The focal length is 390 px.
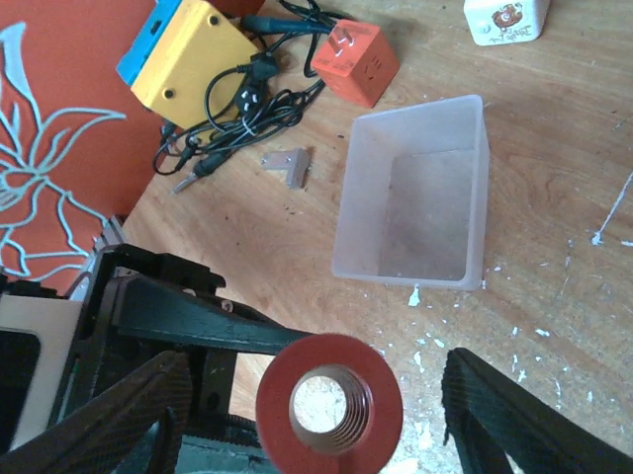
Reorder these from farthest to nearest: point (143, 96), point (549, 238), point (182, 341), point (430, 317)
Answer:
point (143, 96) > point (430, 317) > point (549, 238) > point (182, 341)

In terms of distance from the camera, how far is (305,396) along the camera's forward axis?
37.5 centimetres

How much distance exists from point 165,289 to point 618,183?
316mm

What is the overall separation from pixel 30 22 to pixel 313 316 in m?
0.520

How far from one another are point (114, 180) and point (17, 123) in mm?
156

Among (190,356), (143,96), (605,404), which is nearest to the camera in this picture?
(190,356)

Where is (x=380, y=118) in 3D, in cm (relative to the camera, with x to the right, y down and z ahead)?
(5.8, -10.1, 33.2)

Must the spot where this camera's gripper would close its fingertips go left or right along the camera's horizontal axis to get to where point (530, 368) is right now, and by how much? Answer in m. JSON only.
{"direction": "right", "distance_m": 0.158}

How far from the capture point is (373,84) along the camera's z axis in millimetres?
404

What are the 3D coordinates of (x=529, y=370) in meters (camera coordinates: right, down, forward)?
(0.158, 0.099, 0.278)

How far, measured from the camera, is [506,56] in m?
0.353

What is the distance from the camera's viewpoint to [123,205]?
2.268ft

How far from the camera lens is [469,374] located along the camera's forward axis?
0.078 m

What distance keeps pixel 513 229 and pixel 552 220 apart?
0.028 m

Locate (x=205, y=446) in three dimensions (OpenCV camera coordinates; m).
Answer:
(-0.033, 0.064, 0.115)

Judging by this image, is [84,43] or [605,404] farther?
[84,43]

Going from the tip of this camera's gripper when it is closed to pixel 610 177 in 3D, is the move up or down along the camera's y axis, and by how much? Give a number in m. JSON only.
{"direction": "up", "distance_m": 0.076}

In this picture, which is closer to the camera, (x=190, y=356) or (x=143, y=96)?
(x=190, y=356)

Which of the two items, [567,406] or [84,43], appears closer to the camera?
[567,406]

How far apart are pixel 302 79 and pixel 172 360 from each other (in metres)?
0.473

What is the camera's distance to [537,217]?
0.303m

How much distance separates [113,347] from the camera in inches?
5.32

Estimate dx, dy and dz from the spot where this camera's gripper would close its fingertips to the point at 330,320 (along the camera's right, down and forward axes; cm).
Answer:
(1.7, 5.2, 28.6)

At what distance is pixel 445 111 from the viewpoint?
30.5 cm

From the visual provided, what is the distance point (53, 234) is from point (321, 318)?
0.522 m

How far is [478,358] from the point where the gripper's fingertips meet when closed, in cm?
3.8

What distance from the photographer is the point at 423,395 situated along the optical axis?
0.314 m
